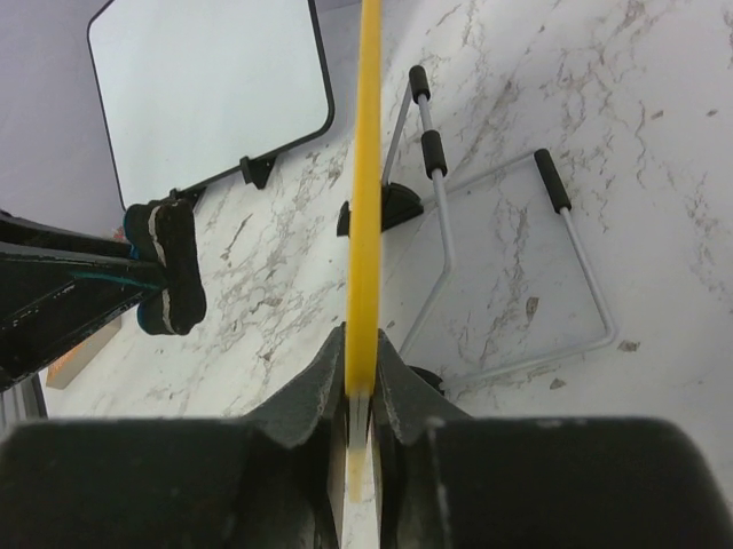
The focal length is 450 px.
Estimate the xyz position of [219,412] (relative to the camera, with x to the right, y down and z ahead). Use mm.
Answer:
(-127, 120, 391)

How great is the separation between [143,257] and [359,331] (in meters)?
0.184

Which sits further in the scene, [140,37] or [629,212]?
[140,37]

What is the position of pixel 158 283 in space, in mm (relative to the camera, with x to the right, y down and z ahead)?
(-108, 4, 235)

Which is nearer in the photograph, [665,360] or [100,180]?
[665,360]

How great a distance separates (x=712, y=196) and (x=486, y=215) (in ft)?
0.422

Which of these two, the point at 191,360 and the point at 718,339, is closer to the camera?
the point at 718,339

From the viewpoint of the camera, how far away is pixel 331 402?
0.293 feet

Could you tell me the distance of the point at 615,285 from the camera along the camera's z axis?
0.243 m

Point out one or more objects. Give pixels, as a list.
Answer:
- wire stand [504, 275]

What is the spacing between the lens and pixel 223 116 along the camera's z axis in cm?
52.9

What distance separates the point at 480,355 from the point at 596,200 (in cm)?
11.8

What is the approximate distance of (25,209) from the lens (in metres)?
0.699

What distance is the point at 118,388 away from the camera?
1.704 feet

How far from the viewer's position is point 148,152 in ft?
2.043

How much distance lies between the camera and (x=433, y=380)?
279 mm

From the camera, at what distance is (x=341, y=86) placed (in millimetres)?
533

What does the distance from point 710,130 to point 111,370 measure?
62.4 cm
